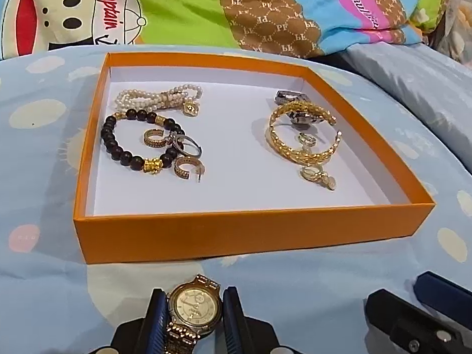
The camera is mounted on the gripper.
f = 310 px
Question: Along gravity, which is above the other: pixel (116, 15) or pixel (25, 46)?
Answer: pixel (116, 15)

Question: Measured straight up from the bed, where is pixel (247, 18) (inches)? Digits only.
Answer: 1.3

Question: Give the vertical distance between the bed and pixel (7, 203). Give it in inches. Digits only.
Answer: 0.0

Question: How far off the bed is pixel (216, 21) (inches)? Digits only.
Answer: 0.7

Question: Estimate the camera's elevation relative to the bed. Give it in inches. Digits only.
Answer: 4.9

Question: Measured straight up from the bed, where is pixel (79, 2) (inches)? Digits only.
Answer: 2.1

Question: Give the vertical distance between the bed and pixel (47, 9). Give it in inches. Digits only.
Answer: 2.1

